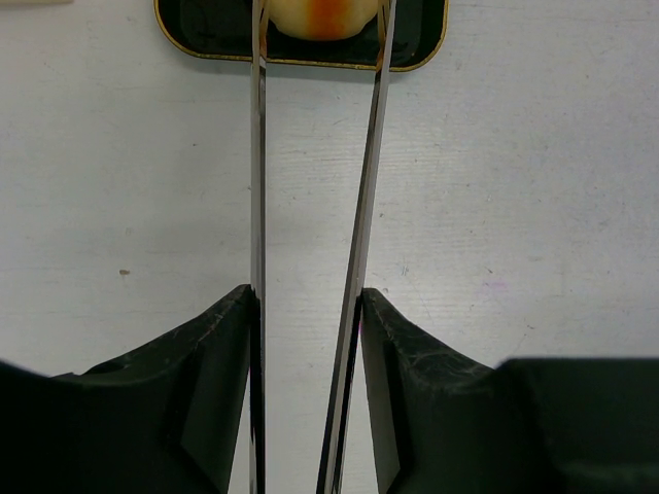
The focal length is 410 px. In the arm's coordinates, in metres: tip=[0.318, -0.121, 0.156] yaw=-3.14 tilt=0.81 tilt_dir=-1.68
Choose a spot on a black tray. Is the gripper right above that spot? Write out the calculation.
Black tray: at (422, 46)
Spot straight below the gripper: (292, 258)
Offset right in the image ≈ 0.087 m
Offset up in the image ≈ 0.144 m
Image right, in the arm's axes = (cos(yaw), sin(yaw)) = (cos(-3.14), sin(-3.14)) = (-1.000, -0.002)
Image up, in the arm's axes = (-sin(yaw), cos(yaw)) = (0.002, -1.000)
Move = offset right × image right + offset up × image up = 0.087 × (-1.000, -0.002) + 0.144 × (0.002, -1.000) = (-0.087, -0.144) m
Goal = tip + move = (0.318, -0.121) + (-0.087, -0.144) = (0.231, -0.265) m
Distance to move = √((-0.087)² + (-0.144)²) = 0.168 m
Lined up (within 0.02 m)? 0.168 ≥ 0.02, so no
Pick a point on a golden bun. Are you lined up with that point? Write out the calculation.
Golden bun: at (321, 15)
Spot straight below the gripper: (292, 258)
Offset right in the image ≈ 0.016 m
Offset up in the image ≈ 0.146 m
Image right, in the arm's axes = (cos(yaw), sin(yaw)) = (cos(-3.14), sin(-3.14)) = (-1.000, -0.002)
Image up, in the arm's axes = (-sin(yaw), cos(yaw)) = (0.002, -1.000)
Move = offset right × image right + offset up × image up = 0.016 × (-1.000, -0.002) + 0.146 × (0.002, -1.000) = (-0.016, -0.146) m
Goal = tip + move = (0.318, -0.121) + (-0.016, -0.146) = (0.302, -0.267) m
Distance to move = √((-0.016)² + (-0.146)²) = 0.147 m
Lined up (within 0.02 m)? 0.147 ≥ 0.02, so no
